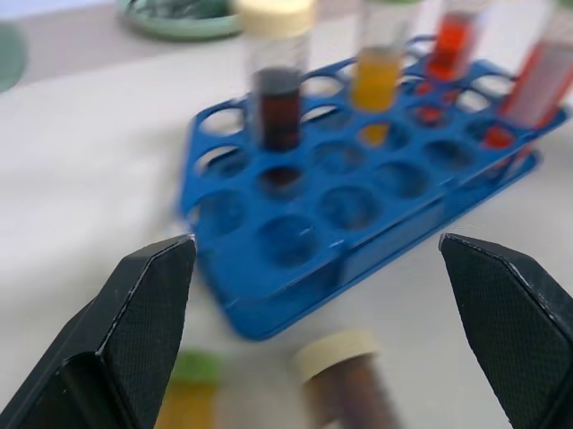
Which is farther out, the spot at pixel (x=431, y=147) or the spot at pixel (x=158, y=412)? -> The spot at pixel (x=431, y=147).
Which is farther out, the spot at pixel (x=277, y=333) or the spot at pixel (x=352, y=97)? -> The spot at pixel (x=352, y=97).
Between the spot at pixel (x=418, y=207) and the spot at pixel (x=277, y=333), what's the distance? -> 9.4 centimeters.
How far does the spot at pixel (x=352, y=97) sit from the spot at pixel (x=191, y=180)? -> 11.6 centimeters.
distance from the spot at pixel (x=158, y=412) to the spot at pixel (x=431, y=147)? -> 19.3 centimeters.
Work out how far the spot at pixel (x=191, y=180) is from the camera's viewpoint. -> 19.2 centimeters.
